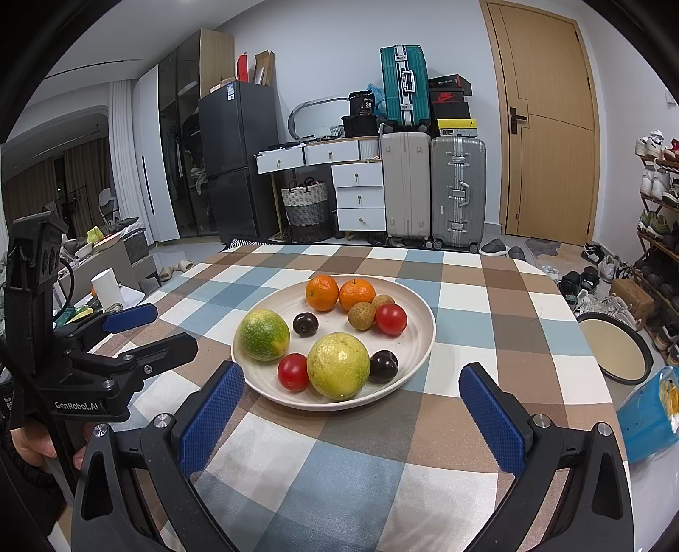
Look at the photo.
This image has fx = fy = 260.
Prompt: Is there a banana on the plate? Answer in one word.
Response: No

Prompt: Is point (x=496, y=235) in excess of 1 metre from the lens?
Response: Yes

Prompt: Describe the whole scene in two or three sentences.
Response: A plate of colourful round fruits, including two red ones and two orange ones, sits on a table with a checked covering. Black gripper jaws with blue pads reach in from the edges. Behind the table are suitcases, a white desk with drawers, a dark fridge, a wooden door and a rack of shoes.

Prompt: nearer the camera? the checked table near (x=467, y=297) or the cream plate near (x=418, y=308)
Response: cream plate

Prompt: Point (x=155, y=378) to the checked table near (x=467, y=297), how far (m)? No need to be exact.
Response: 0.44

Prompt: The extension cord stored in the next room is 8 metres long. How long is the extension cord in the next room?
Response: The extension cord is 8 metres long.

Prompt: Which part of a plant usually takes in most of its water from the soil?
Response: The roots usually take in most of a plant's water from the soil.

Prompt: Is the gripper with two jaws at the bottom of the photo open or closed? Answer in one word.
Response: Open

